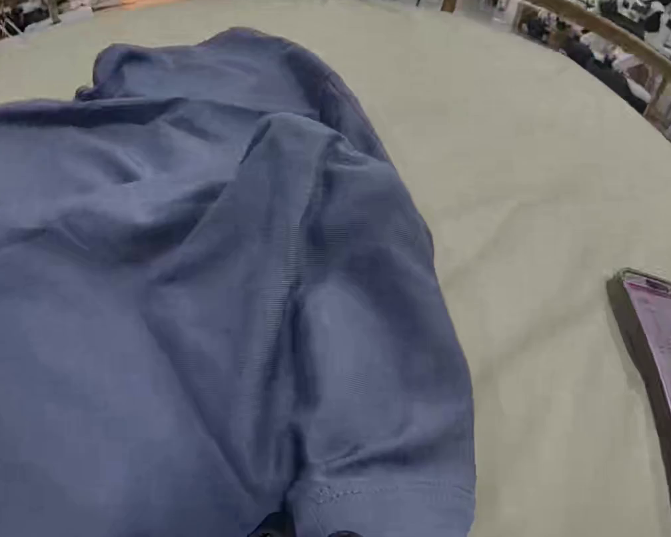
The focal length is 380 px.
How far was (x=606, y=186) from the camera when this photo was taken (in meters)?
0.282

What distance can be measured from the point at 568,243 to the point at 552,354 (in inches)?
3.58

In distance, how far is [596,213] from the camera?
0.804 feet

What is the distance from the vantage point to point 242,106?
0.743ft

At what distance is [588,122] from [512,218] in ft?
1.031

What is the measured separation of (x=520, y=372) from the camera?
0.147m

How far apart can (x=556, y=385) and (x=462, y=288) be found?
0.204ft

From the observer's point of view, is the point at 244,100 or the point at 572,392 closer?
the point at 572,392

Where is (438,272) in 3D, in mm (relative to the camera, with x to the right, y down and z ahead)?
(49, 1, 177)

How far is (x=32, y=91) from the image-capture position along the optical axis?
30.3 cm

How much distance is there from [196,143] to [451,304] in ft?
0.591

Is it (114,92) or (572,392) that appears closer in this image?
(572,392)

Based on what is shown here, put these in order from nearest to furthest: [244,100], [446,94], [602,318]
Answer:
[602,318]
[244,100]
[446,94]

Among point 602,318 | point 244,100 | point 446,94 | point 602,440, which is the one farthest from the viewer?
point 446,94

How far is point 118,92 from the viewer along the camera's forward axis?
0.228 metres

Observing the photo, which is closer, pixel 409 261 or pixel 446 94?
pixel 409 261

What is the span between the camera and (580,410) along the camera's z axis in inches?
5.46

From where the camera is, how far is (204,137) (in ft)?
0.759

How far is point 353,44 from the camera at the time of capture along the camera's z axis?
39.7cm

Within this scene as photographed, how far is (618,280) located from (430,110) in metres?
0.188

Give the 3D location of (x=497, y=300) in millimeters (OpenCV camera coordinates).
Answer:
(77, 13, 171)

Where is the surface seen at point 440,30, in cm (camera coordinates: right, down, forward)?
(17.5, -39.7, 54.5)

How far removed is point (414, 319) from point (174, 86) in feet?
0.722
